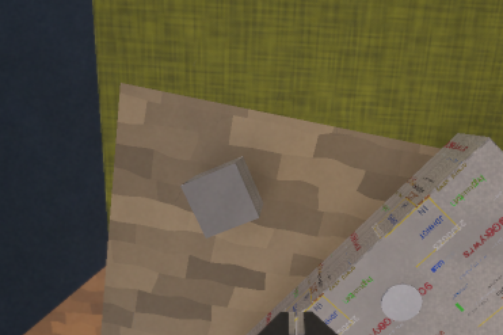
[request] Ignoring left-right and up-down, how far ahead of the fingers along the tool axis is the coin?
[A] 129 mm
[B] 62 mm
[C] 268 mm
[reply] [B]
[request] Which gripper-frame move puts the fingers right at the block at x=224, y=197?
[A] 38 mm right, 34 mm up, 70 mm forward
[B] 38 mm right, 34 mm down, 70 mm forward
[C] 38 mm left, 34 mm down, 70 mm forward
[D] 38 mm left, 34 mm up, 70 mm forward
[reply] [D]
[request] Are you pointing at the coin closely enough that the miss is under 50 mm?
[A] No
[B] Yes
[reply] [A]
